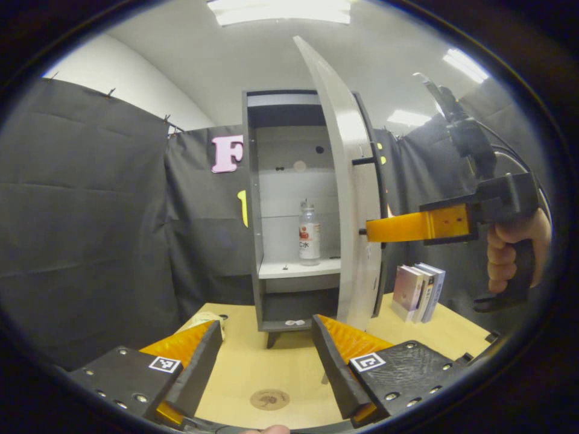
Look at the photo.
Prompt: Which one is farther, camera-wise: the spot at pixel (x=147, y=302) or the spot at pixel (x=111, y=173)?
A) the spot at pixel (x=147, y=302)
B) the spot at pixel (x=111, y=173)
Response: A) the spot at pixel (x=147, y=302)

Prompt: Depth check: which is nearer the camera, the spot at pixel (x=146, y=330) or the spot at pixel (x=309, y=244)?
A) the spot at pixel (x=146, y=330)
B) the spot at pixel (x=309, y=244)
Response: B) the spot at pixel (x=309, y=244)

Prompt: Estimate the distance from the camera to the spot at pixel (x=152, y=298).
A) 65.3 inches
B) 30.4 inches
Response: B) 30.4 inches

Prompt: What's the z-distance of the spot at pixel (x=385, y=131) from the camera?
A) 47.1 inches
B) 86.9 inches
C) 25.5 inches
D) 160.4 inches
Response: A) 47.1 inches

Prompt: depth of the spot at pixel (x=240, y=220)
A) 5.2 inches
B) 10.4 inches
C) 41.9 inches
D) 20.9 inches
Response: C) 41.9 inches

